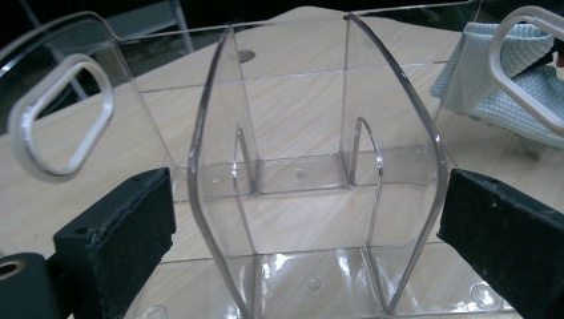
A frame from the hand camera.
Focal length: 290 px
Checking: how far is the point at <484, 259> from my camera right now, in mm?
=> around 80 mm
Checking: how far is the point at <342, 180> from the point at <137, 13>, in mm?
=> around 1969 mm
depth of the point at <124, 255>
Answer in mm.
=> around 67 mm
